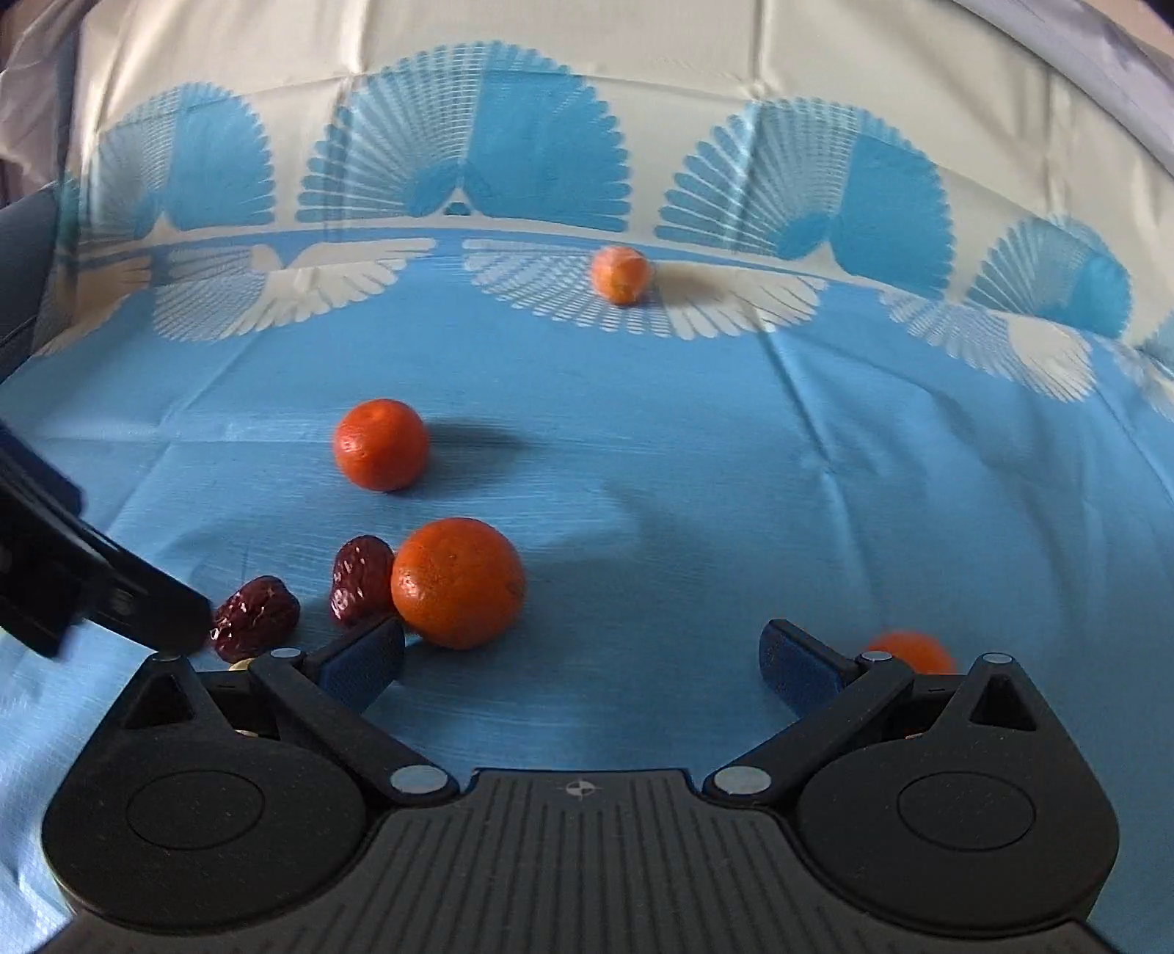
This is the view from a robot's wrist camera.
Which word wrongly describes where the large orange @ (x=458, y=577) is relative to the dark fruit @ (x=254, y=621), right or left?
Left.

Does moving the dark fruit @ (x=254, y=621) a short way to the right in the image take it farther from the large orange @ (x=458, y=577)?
No.

